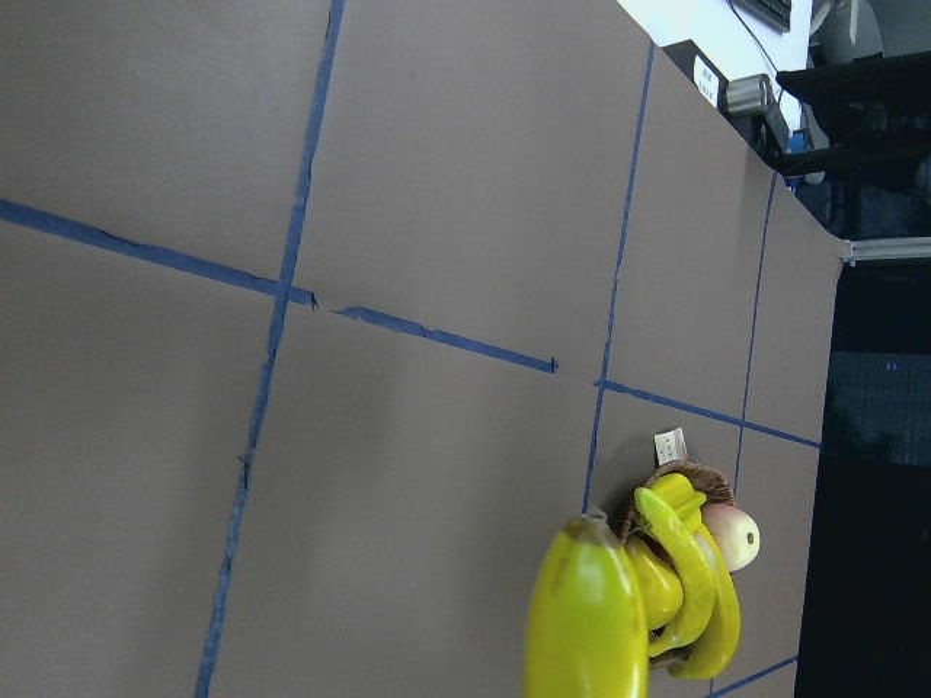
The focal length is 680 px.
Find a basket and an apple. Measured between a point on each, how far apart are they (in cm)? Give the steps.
Basket: at (709, 480), depth ≈ 85.1 cm
Apple: at (735, 531), depth ≈ 81.9 cm
Difference in the image plane ≈ 5.9 cm
Depth difference = 85.1 - 81.9 = 3.2 cm
Total distance = √(difference in the image plane² + depth difference²) = √(5.9² + 3.2²) = 6.7 cm
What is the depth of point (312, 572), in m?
0.461
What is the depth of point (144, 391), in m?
0.375
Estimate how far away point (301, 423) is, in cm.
45.0
